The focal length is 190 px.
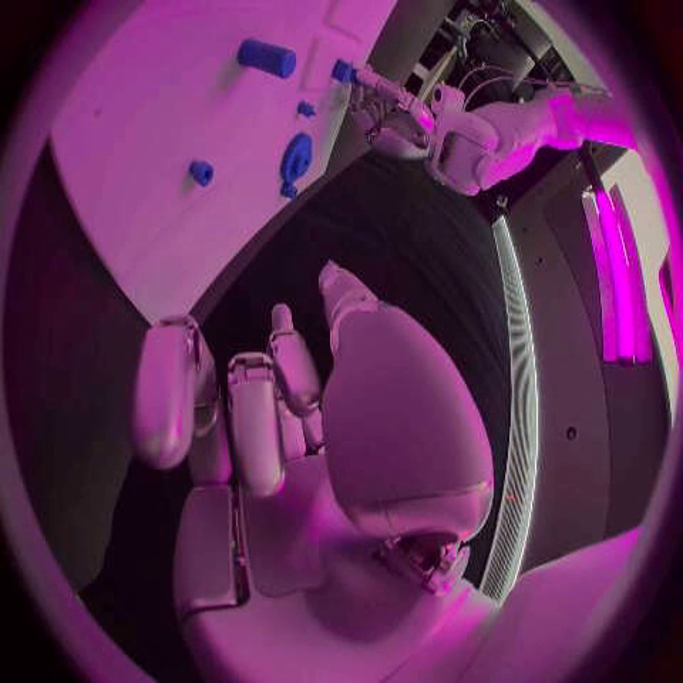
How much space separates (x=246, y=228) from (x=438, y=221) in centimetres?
161.4

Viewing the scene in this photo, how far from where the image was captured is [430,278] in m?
1.096

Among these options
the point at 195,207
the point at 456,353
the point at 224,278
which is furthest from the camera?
the point at 456,353

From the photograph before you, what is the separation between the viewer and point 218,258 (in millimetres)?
198

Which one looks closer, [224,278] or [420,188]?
[224,278]

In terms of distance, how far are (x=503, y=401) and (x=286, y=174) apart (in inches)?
73.37

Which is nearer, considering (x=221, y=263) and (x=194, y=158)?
(x=194, y=158)

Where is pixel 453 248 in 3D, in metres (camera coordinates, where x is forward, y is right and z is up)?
(1.327, 0.949, 0.603)

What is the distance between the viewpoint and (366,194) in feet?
3.410

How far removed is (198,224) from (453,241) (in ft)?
5.732

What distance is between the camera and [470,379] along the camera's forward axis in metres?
1.066

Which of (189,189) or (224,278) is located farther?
(224,278)

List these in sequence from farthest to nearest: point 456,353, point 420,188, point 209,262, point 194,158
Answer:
point 420,188, point 456,353, point 209,262, point 194,158

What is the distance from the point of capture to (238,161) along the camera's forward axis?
0.135m

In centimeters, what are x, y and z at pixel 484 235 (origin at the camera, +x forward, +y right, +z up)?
(180.8, 181.5, 103.5)

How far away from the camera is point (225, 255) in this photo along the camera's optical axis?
210 millimetres

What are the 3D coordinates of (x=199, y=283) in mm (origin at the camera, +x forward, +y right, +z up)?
(186, -158, 53)

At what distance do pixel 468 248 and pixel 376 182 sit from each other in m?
1.051

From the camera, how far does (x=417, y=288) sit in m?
1.023

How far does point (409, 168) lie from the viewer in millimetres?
1382

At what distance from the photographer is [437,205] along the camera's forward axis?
55.35 inches

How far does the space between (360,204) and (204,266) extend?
1.034 metres

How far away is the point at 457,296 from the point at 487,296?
0.583 metres
